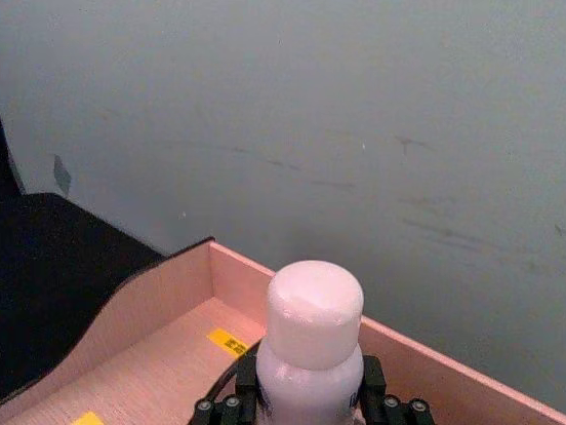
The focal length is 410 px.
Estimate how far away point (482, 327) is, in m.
0.31
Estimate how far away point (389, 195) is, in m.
0.31
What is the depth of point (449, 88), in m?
0.25
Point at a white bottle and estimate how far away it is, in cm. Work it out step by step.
Location: (309, 364)
Edge pixels: (257, 360), (362, 360)
Span in pixels = 362 - 257 = 105 px
Real span ~ 3.8 cm
Distance = focal length * real span / span in pixels = 410 * 3.8 / 105 = 14.8 cm
